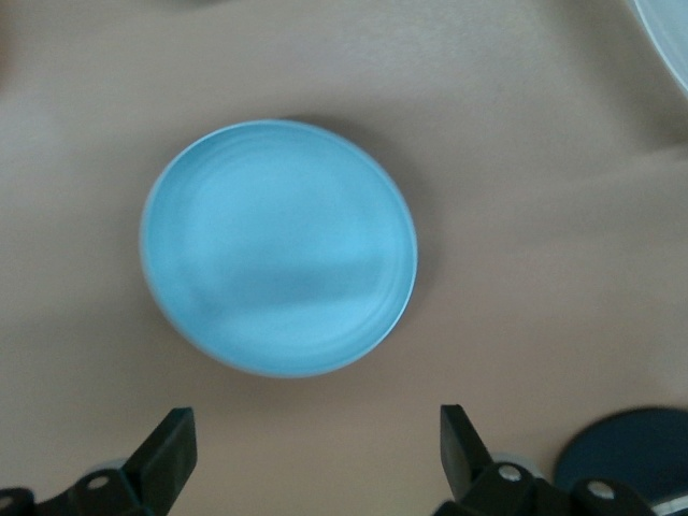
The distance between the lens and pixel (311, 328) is 35.1 cm.
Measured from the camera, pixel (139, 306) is 35.5 cm away.
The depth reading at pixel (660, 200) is 30.1 cm.
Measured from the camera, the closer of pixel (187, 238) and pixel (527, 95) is pixel (527, 95).
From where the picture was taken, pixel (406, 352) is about 36.0 cm away.
